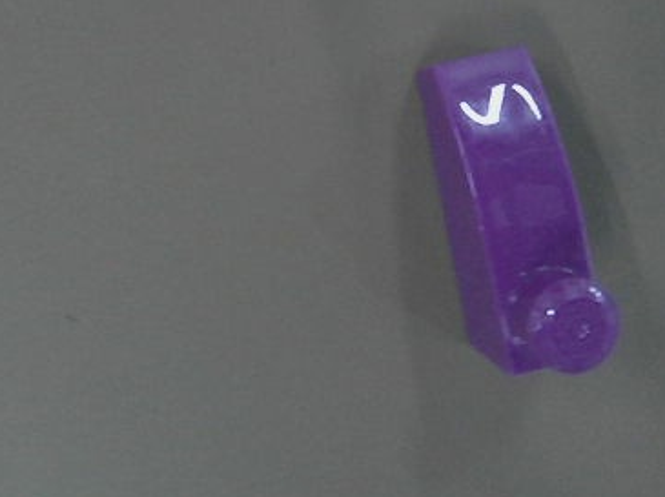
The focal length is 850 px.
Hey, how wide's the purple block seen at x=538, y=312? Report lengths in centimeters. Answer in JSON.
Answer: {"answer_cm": 4.1}
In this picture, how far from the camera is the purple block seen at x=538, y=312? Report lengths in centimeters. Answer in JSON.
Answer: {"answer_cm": 24.2}
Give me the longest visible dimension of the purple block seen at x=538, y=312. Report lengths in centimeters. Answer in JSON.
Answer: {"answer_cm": 9.5}
